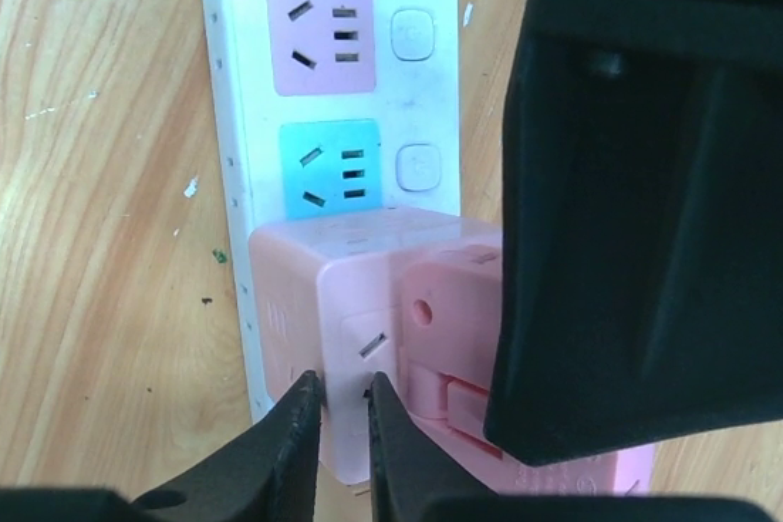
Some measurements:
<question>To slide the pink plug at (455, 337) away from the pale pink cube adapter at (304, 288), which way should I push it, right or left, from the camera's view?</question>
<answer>right</answer>
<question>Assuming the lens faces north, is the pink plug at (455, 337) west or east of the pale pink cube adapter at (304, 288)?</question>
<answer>east</answer>
